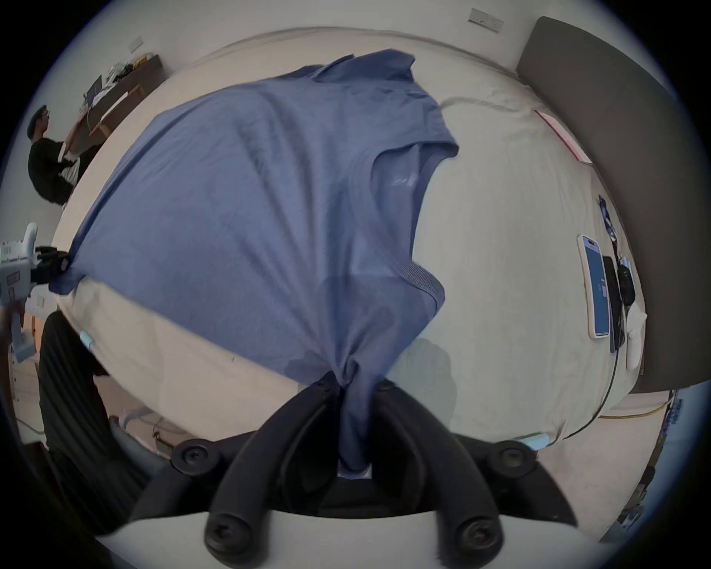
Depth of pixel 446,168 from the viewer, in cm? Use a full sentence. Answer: Looking through the camera, pixel 446,168 is about 20.1 cm away.
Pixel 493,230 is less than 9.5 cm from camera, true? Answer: no
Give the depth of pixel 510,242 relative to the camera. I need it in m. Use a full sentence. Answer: Pixel 510,242 lies at roughly 0.183 m from the camera.
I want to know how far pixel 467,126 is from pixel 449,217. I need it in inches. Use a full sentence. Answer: The distance of pixel 467,126 from pixel 449,217 is about 7.9 in.
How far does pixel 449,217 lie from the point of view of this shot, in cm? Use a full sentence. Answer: Pixel 449,217 sits 18.5 cm from the camera.
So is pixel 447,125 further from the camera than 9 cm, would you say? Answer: yes
